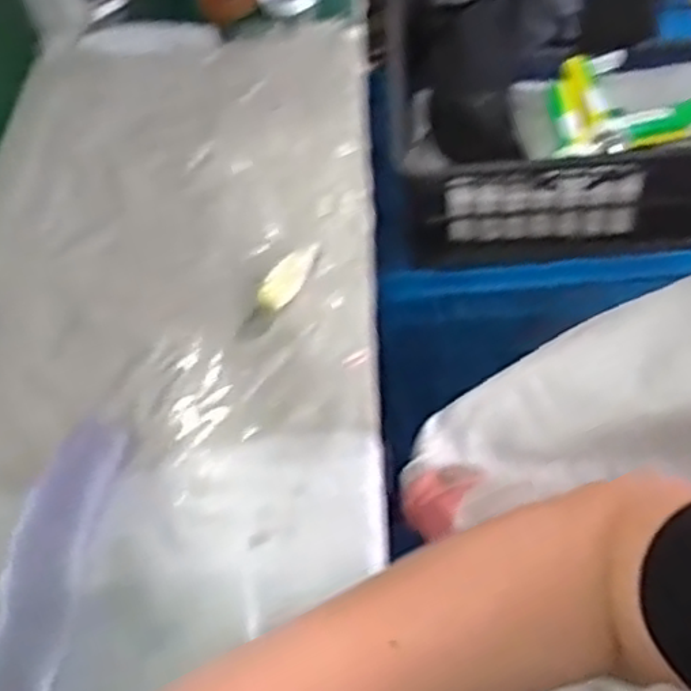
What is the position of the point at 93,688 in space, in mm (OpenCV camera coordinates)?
(-134, 184, 464)

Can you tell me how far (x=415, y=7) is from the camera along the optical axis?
1.14 m

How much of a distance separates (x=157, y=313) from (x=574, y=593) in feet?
1.35

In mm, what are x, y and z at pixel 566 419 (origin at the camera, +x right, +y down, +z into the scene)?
(186, 62, 685)

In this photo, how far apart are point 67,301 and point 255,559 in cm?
28.3

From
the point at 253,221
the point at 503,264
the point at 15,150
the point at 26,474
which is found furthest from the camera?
the point at 503,264

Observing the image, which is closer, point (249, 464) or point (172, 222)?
point (249, 464)

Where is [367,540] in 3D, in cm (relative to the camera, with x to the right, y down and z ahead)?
(1.5, 11.9, 51.3)

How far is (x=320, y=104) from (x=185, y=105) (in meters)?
0.13

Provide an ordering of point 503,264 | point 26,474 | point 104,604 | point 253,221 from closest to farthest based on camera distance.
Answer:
1. point 104,604
2. point 26,474
3. point 253,221
4. point 503,264

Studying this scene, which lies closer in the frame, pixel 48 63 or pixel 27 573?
pixel 27 573

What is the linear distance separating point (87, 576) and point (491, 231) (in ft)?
1.76

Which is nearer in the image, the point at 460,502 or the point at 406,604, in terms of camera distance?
the point at 406,604

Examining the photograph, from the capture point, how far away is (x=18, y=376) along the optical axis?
0.62 metres

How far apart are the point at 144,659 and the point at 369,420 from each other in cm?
19.7

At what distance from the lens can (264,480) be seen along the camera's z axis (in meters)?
0.54

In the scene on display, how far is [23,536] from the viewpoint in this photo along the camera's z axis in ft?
1.69

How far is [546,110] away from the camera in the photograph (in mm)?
1010

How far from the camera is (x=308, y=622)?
1.029 ft

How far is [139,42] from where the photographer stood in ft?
2.85

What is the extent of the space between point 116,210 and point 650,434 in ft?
1.61

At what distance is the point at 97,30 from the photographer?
2.915 feet

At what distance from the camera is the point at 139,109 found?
2.613 feet
